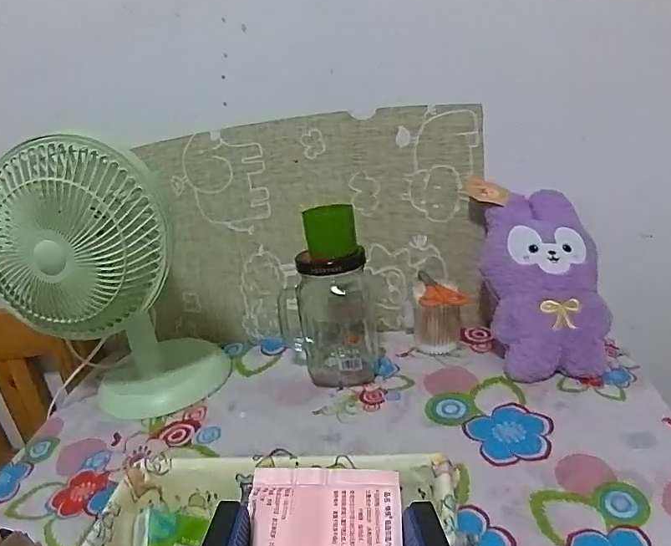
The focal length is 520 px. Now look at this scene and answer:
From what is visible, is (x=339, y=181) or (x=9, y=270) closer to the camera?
(x=9, y=270)

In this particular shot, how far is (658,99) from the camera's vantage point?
1.779 ft

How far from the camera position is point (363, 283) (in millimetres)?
526

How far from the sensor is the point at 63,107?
0.62 meters

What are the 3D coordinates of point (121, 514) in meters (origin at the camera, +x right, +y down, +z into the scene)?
(-0.128, 0.137, 0.260)

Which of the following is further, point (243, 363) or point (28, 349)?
point (28, 349)

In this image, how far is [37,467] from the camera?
0.46m

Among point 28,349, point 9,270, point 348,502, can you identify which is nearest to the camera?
point 348,502

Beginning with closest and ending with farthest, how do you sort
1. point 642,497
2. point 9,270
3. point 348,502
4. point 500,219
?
point 348,502 → point 642,497 → point 9,270 → point 500,219

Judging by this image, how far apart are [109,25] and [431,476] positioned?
0.65 m

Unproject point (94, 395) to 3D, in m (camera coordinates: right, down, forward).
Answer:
(-0.310, 0.147, 0.597)

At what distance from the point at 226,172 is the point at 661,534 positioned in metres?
0.60

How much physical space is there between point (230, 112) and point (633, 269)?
0.56 meters

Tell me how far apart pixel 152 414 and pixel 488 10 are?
610mm

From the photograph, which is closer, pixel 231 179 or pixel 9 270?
pixel 9 270

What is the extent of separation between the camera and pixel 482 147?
59.6 centimetres

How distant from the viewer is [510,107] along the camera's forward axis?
1.890 feet

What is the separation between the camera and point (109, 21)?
57.7cm

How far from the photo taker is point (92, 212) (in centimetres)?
42.5

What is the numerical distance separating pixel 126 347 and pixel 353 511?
2.234 ft

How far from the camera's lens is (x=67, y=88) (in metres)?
0.61

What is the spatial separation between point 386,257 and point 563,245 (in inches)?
8.74

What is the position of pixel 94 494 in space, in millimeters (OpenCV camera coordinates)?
(-229, 198, 410)
